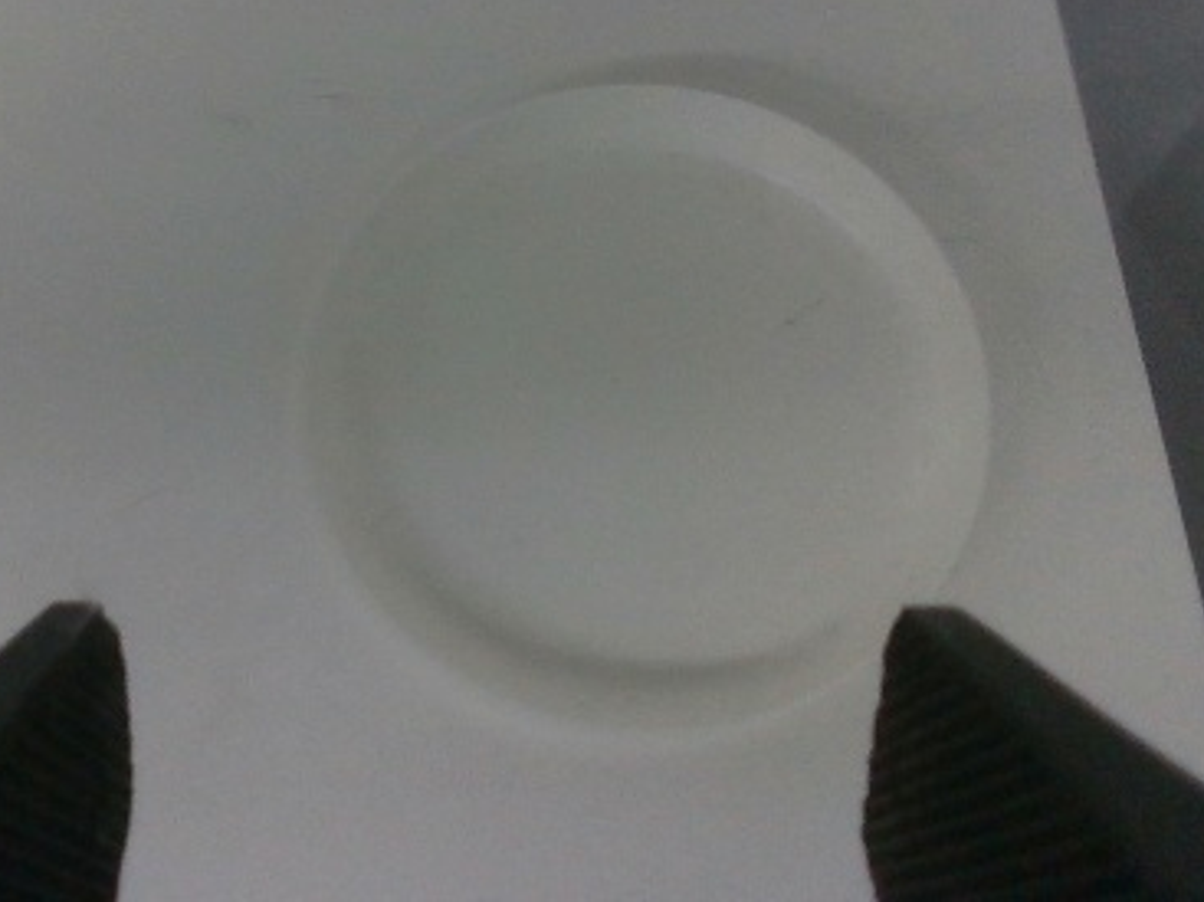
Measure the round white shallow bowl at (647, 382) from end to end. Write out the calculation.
Actual span ~ 18.0 cm
Edge pixels: (306, 406), (985, 406)
Apparent span = 985 - 306 = 679 px
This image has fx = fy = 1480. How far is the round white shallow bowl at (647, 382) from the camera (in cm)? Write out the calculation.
Depth = focal length * actual span / apparent span = 1480 * 18.0 / 679 = 39.2 cm
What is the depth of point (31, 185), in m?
0.455
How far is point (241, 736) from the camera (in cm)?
38.2
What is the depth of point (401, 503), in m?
0.403
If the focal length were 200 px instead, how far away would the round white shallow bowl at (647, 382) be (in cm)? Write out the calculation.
Depth = focal length * actual span / apparent span = 200 * 18.0 / 679 = 5.3 cm
